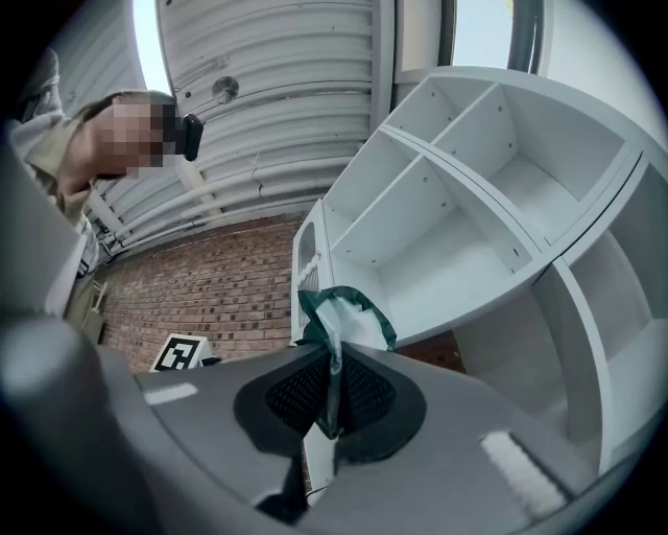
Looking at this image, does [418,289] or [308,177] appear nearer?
[418,289]

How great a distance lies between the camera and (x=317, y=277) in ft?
1.67

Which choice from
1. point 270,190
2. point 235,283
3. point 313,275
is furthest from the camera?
point 270,190

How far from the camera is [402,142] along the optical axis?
0.35m

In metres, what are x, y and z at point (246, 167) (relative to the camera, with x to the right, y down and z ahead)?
(-0.893, -0.972, 1.312)

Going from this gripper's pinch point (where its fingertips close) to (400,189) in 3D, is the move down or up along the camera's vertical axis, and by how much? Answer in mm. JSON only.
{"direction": "up", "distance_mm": 240}

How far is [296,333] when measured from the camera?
0.55m

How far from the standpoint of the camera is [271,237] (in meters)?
1.25

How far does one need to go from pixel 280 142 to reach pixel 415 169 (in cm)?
142.0

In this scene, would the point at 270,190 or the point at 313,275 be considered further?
the point at 270,190

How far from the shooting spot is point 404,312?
49.2 cm

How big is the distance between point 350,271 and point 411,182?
1.048ft

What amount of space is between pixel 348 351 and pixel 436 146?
0.42m

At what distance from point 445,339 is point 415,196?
783mm

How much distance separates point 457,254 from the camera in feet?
1.28

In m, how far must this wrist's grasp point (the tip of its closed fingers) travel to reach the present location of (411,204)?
0.42

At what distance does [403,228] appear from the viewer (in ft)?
1.54

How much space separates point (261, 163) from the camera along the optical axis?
4.285ft

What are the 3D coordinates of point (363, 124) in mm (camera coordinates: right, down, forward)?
(247, -1260, 1139)

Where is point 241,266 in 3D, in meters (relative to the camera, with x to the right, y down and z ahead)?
(-0.713, 0.015, 1.089)

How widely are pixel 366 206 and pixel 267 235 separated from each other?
913 mm

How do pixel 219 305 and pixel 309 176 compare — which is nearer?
pixel 219 305

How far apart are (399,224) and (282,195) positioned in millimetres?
1154

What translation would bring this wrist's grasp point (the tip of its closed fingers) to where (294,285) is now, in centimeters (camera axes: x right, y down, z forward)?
(-17.2, 3.7, 56.2)

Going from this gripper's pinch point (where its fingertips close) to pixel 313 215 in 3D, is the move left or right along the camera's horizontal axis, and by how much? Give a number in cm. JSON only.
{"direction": "left", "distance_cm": 9.5}

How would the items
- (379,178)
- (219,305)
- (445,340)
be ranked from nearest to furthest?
1. (379,178)
2. (445,340)
3. (219,305)

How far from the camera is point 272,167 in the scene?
1.05 meters
